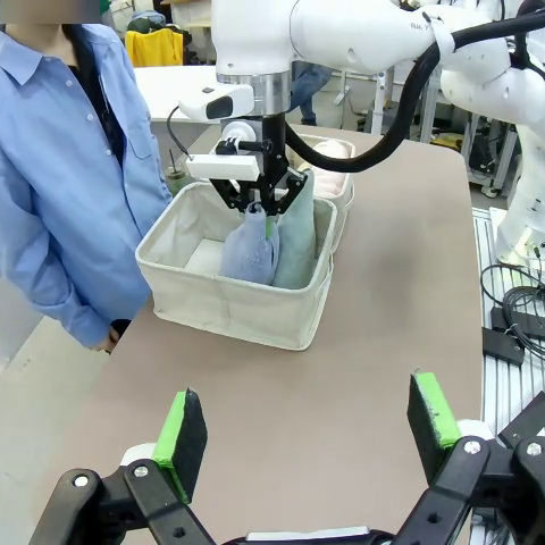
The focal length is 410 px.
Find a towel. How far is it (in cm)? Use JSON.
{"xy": [252, 244], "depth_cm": 56.7}
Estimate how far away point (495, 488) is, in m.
0.084
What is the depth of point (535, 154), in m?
0.791
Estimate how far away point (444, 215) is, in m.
0.862
